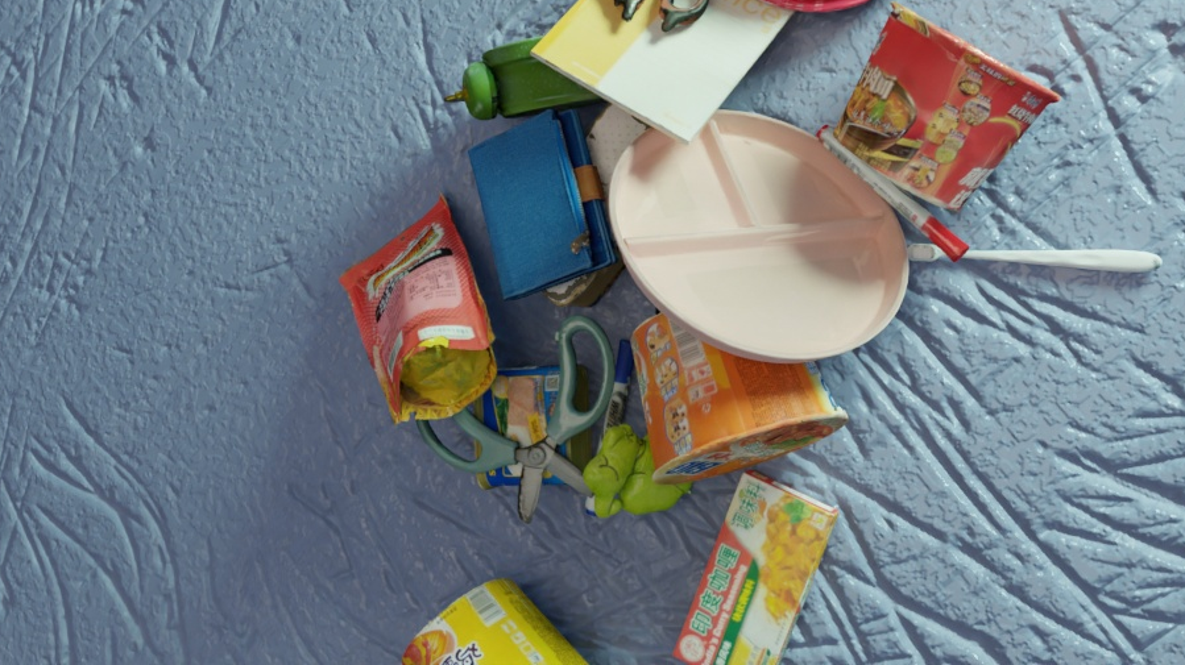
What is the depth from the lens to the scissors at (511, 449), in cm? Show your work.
Opposite edges: (430, 448), (604, 331)
Physical size across the view ≈ 16.8 cm
Apparent size = sqrt((604 - 430)^2 + (448 - 331)^2) = 210 px
Focal length ≈ 1210 px
Distance from the camera = focal length * physical size / apparent size = 1210 * 16.8 / 210 = 96.8 cm
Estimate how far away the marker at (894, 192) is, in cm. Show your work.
Opposite edges: (820, 128), (963, 257)
Physical size across the view ≈ 14.7 cm
Apparent size = sqrt((963 - 820)^2 + (257 - 128)^2) = 193 px
Distance from the camera = focal length * physical size / apparent size = 1210 * 14.7 / 193 = 92.2 cm
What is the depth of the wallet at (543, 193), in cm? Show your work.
Opposite edges: (523, 121), (562, 284)
Physical size across the view ≈ 13.4 cm
Apparent size = sqrt((562 - 523)^2 + (284 - 121)^2) = 168 px
Distance from the camera = focal length * physical size / apparent size = 1210 * 13.4 / 168 = 96.5 cm
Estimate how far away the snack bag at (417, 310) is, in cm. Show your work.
Opposite edges: (393, 238), (458, 413)
Physical size across the view ≈ 15.5 cm
Apparent size = sqrt((458 - 393)^2 + (413 - 238)^2) = 187 px
Distance from the camera = focal length * physical size / apparent size = 1210 * 15.5 / 187 = 100.3 cm
